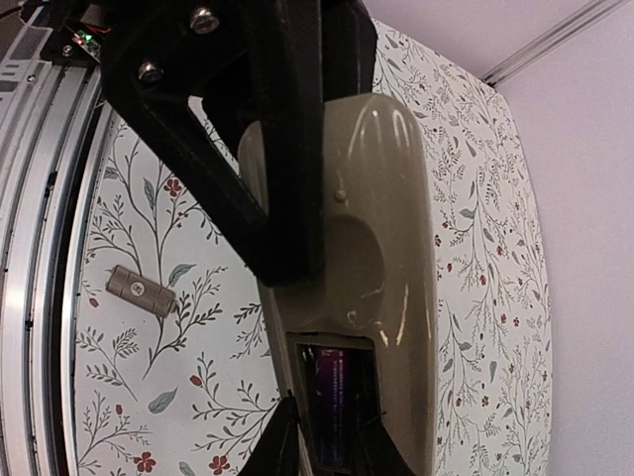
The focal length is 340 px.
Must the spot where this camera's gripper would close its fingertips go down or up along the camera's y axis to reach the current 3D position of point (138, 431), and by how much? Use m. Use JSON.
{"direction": "down", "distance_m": 0.104}

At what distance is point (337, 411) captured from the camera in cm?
8.0

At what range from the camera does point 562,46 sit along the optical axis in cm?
52.1

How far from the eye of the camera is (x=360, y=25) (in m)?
0.089

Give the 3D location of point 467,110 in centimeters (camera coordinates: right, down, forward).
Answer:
(27.2, -23.0, 55.1)

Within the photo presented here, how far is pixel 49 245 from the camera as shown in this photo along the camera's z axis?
216mm

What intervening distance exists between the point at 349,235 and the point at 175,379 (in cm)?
23.7

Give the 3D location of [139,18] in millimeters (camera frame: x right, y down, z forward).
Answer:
(-46, -56, 66)

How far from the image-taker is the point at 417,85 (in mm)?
495

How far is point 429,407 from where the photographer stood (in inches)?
2.94

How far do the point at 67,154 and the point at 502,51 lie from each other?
820 mm

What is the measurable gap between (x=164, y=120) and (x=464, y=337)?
1.386ft

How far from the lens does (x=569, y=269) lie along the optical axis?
0.514 meters

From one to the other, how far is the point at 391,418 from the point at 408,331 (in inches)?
0.97

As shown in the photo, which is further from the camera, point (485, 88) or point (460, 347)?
point (485, 88)

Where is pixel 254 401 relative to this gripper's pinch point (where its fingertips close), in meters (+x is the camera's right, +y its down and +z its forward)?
(-0.057, 0.089, 0.169)

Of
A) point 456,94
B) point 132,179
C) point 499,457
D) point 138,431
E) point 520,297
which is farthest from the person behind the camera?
point 456,94

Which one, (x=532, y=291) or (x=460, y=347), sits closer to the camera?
(x=460, y=347)

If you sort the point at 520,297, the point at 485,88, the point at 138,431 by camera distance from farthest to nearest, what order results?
the point at 485,88 → the point at 520,297 → the point at 138,431

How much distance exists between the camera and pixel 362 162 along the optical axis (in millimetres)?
69

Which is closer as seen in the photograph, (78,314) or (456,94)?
(78,314)

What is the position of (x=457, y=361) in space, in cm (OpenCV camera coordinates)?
(17.3, 15.7, 37.9)

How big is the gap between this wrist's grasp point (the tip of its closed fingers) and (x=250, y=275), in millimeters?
209

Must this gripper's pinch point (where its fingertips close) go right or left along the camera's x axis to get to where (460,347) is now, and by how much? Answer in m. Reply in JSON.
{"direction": "right", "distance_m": 0.178}

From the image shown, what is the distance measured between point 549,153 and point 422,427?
0.703 meters

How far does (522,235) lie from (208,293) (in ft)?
1.724

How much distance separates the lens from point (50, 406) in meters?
0.185
